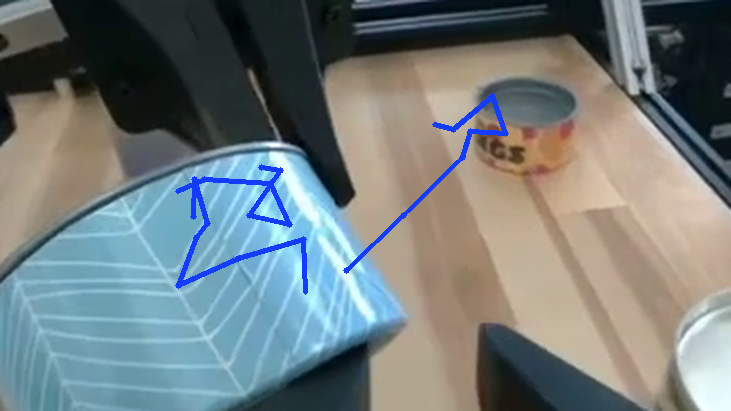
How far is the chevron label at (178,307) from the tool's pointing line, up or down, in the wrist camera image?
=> In the gripper's frame, the chevron label at (178,307) sits relative to its pointing line, up or down, at 1.6 cm up.
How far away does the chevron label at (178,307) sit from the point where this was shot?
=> The camera's distance to the chevron label at (178,307) comes out to 9.0 cm.
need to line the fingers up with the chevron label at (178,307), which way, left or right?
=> Relative to the gripper, the chevron label at (178,307) is on the left.
